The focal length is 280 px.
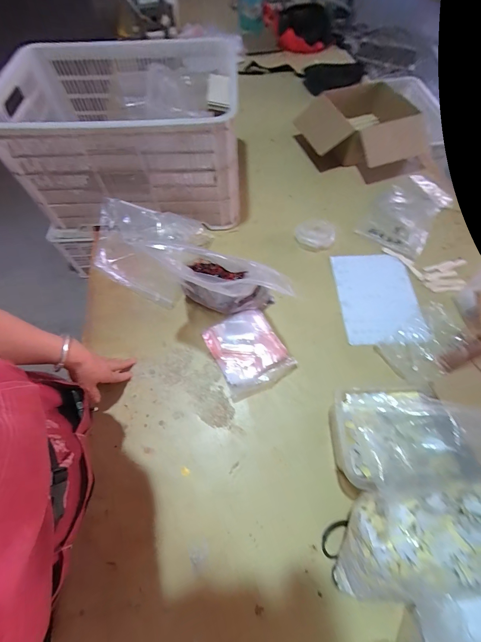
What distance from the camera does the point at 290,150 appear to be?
1.001 metres

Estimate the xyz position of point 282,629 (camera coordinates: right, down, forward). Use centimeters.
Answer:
(6.7, 49.3, 44.4)

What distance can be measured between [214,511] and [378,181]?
1.050 m

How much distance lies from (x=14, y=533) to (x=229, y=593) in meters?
0.445

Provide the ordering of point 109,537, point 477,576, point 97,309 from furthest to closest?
point 97,309 → point 109,537 → point 477,576

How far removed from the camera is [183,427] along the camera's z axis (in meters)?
0.604

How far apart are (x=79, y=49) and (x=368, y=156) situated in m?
0.852

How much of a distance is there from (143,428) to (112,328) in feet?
0.869

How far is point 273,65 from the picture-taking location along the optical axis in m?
1.223

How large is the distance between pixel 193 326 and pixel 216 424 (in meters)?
0.247

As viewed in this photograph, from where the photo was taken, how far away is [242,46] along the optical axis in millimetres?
1150

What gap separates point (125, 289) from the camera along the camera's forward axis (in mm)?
752

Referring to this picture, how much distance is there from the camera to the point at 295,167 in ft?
3.171

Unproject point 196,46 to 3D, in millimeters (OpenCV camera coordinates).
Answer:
(-126, -786, 794)

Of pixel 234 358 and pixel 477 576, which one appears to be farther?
pixel 234 358

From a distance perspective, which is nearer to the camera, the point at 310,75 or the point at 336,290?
the point at 336,290

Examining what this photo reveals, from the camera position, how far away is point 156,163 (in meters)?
0.662

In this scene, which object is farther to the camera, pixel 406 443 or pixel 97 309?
pixel 97 309

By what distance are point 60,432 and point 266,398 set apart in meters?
0.394

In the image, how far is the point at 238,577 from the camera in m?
0.493

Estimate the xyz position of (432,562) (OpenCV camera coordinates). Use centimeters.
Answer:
(27.4, 34.4, 39.5)

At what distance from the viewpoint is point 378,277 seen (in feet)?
2.513

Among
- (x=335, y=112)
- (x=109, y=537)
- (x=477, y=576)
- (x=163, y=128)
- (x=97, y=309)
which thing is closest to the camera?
(x=477, y=576)
